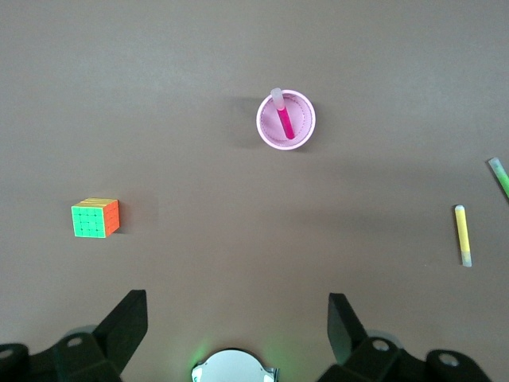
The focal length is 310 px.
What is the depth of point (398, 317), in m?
0.66
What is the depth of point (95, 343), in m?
0.11
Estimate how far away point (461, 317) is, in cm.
65.3
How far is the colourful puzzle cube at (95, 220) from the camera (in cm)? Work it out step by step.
Physical size ~ 7.7 cm
Edge pixels: (95, 198), (95, 237)
Size in pixels = 237 - 198 = 39 px
Depth = focal length * physical size / size in pixels = 310 * 7.7 / 39 = 61.2 cm
